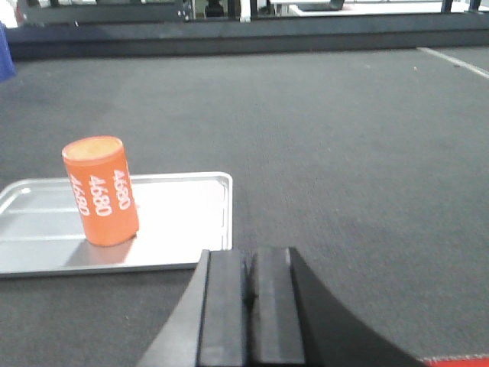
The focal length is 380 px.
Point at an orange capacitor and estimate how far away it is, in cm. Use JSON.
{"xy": [95, 160], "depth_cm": 28.6}
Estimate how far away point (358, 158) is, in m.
0.457
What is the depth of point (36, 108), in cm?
64.7
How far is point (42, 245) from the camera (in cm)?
32.2
